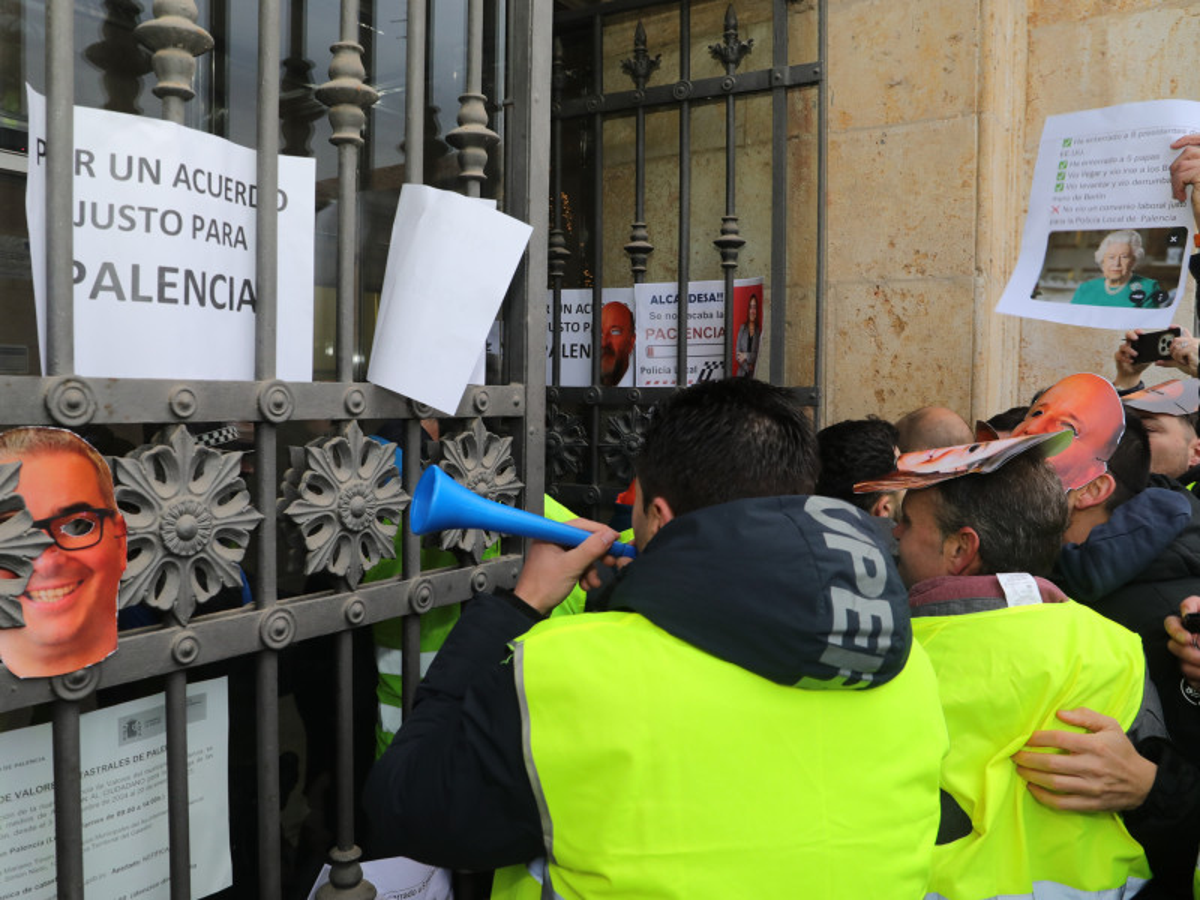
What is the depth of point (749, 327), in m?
3.71
